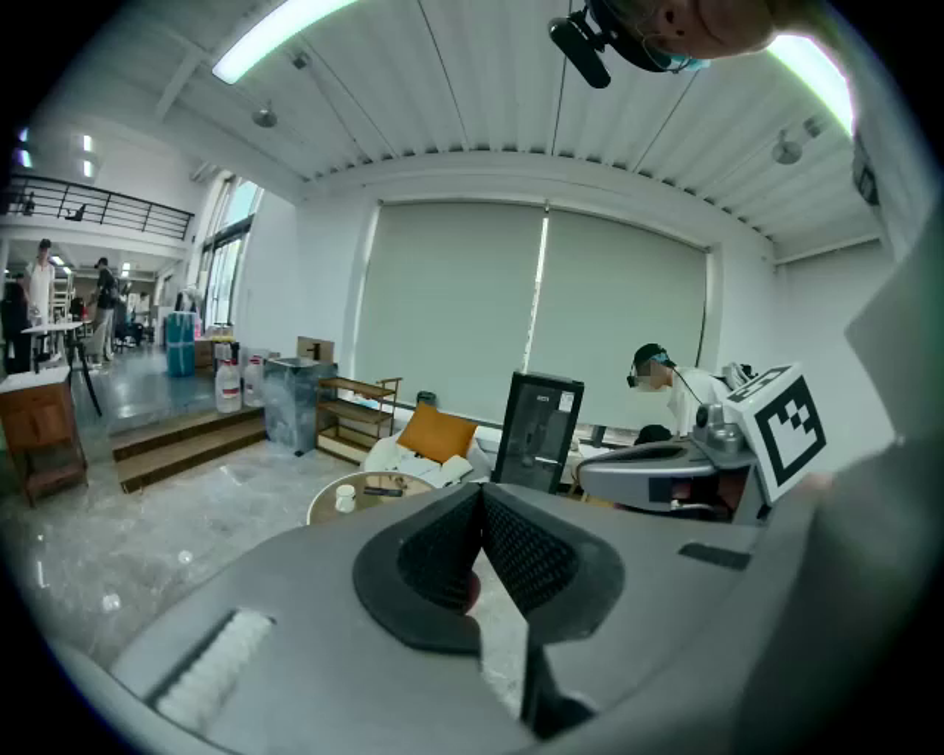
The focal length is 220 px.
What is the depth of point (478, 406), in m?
2.065
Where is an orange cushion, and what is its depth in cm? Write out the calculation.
Location: (437, 437)
Edges: (409, 424), (468, 447)
Size in pixels = sqrt((468 - 409)^2 + (447 - 424)^2) = 63 px
Actual size: about 51.5 cm
Depth = focal length * actual size / size in pixels = 220 * 51.5 / 63 = 179.8 cm
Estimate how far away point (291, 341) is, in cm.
217.0
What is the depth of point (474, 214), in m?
1.841
